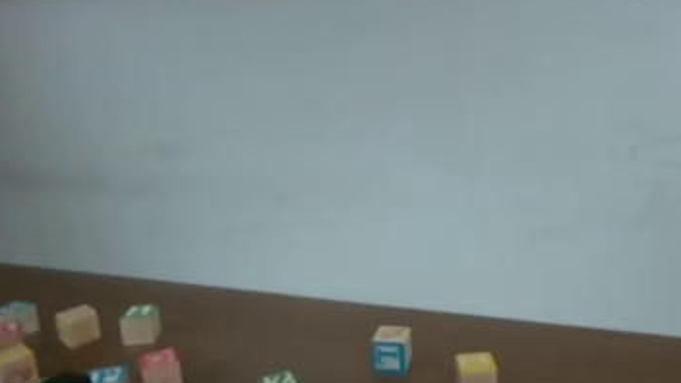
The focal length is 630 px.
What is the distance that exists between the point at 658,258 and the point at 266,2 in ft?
1.557

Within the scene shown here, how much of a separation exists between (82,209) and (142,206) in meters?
0.100

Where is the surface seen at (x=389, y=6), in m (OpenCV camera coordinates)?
(0.050, -0.184, 0.618)

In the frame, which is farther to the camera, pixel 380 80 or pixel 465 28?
pixel 380 80

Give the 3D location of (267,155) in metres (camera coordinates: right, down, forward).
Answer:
(-0.080, -0.041, 0.721)

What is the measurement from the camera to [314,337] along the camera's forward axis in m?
0.647

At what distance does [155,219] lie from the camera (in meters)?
0.812

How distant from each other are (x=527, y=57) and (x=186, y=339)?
44.3cm

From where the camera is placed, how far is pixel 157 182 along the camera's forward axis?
797mm

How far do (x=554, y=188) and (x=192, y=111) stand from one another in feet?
1.369

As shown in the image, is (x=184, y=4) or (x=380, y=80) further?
(x=184, y=4)

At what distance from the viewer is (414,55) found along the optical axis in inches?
24.41

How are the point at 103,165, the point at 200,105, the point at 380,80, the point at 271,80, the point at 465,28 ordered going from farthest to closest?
the point at 103,165
the point at 200,105
the point at 271,80
the point at 380,80
the point at 465,28

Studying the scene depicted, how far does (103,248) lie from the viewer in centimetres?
86.3

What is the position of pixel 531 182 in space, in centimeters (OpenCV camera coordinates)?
(18.8, -0.9, 60.4)

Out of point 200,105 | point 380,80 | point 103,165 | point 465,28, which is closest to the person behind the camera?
point 465,28

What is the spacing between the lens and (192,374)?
0.600 metres

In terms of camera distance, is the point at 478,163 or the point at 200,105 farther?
the point at 200,105

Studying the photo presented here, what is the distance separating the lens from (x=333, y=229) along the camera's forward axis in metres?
0.710

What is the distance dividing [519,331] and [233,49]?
1.408ft

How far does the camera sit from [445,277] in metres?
0.669

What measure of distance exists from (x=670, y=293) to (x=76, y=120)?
71.7 centimetres

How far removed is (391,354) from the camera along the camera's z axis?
562 millimetres
